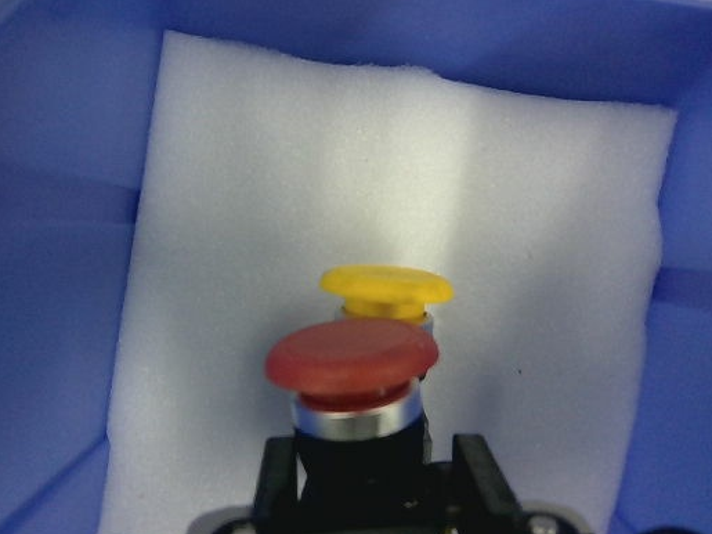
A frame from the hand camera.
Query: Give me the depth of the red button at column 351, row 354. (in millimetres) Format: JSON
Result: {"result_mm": 147}
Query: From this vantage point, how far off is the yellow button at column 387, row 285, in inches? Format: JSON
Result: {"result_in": 6.9}
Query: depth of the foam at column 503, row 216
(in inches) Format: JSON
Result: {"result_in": 8.4}
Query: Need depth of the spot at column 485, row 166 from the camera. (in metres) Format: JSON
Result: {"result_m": 0.213}
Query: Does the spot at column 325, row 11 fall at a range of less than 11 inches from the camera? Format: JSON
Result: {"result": true}
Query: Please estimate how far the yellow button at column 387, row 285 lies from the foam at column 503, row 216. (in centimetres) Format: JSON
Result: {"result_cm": 6.0}
